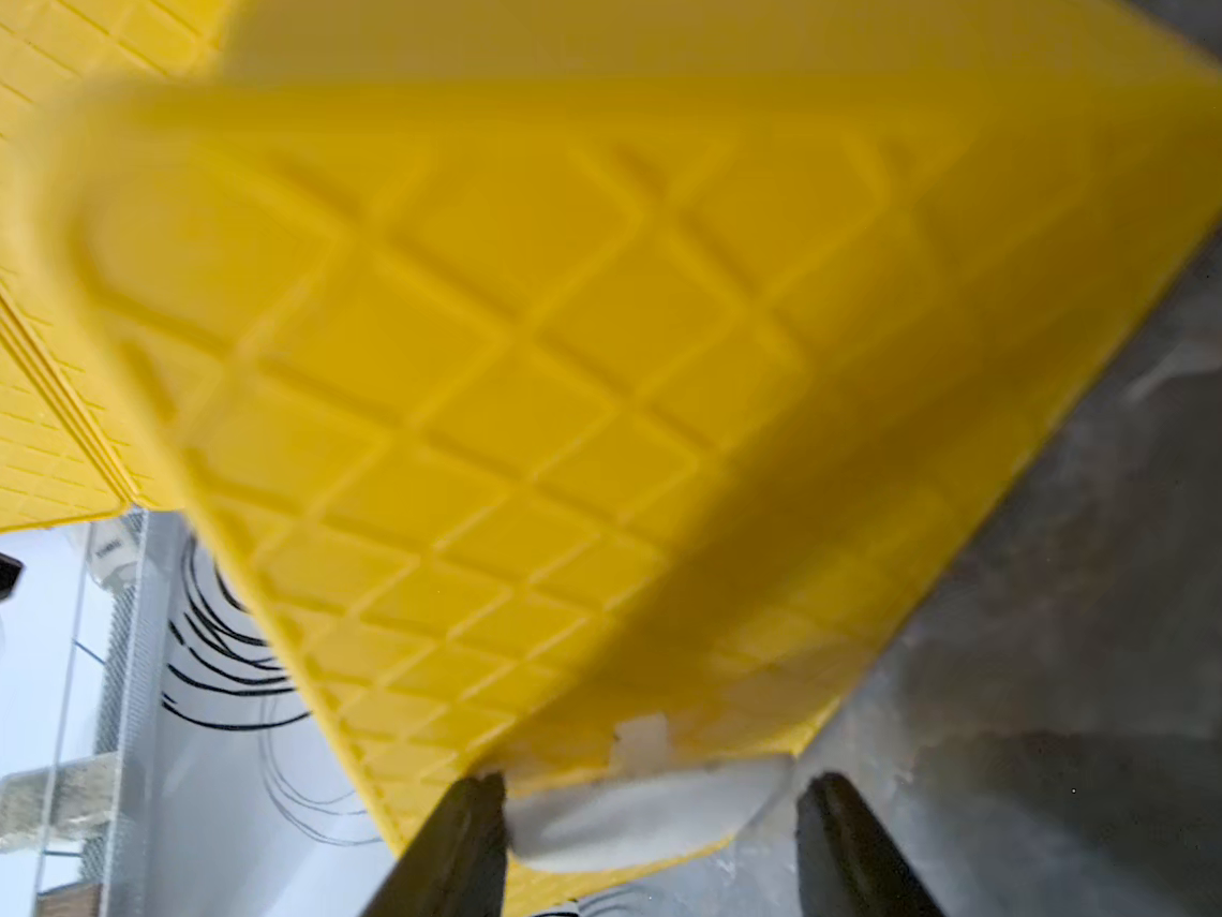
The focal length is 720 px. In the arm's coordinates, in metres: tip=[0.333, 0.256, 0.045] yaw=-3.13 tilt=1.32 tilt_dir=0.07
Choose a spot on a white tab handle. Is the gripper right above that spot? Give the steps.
White tab handle: at (617, 829)
Spot straight below the gripper: (653, 810)
Offset right in the image ≈ -0.001 m
Offset up in the image ≈ -0.004 m
Image right, in the arm's axes = (cos(yaw), sin(yaw)) = (cos(-3.13), sin(-3.13)) = (-1.000, -0.012)
Image up, in the arm's axes = (-sin(yaw), cos(yaw)) = (0.012, -1.000)
Move = offset right · image right + offset up · image up = -0.001 · (-1.000, -0.012) + (-0.004) · (0.012, -1.000) = (0.001, 0.004) m
Goal = tip + move = (0.333, 0.256) + (0.001, 0.004) = (0.334, 0.260) m
Length of the move = √(0.001² + 0.004²) = 0.004 m
Lined up (within 0.02 m)? 0.004 < 0.02, so yes
